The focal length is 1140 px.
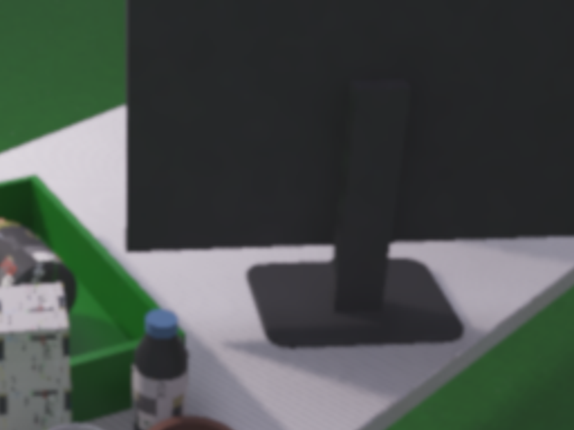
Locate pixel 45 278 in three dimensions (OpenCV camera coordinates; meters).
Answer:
(-0.247, 0.067, 1.156)

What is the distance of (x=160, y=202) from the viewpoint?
1.240 m

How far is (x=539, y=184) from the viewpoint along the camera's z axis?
132.6 cm

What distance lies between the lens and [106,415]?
113.6 cm

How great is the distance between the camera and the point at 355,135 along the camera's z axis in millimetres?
1220

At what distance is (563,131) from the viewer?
1.300m

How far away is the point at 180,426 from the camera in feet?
3.502

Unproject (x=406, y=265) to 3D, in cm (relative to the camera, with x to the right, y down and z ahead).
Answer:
(13.9, 6.1, 142.8)

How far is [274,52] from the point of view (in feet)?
3.885

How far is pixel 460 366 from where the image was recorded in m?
1.305

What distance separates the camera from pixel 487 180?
1.310 meters
